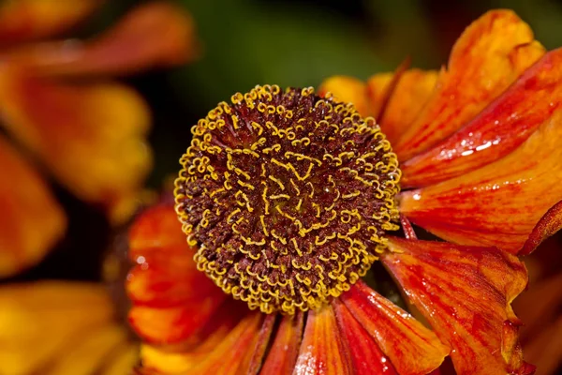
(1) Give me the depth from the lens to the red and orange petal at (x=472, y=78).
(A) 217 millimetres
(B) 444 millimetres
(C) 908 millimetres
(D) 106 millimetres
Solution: (D)
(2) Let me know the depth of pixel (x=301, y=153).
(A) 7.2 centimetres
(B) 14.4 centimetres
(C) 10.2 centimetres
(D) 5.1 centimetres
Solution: (C)
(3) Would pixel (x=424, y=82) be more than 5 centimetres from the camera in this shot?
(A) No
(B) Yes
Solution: (B)
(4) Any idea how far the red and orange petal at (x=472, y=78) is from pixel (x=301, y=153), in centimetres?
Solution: 1.6 centimetres.
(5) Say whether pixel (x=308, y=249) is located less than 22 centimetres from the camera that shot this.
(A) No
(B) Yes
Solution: (B)
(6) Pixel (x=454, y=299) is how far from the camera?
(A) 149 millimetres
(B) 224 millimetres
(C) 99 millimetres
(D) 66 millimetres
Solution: (C)
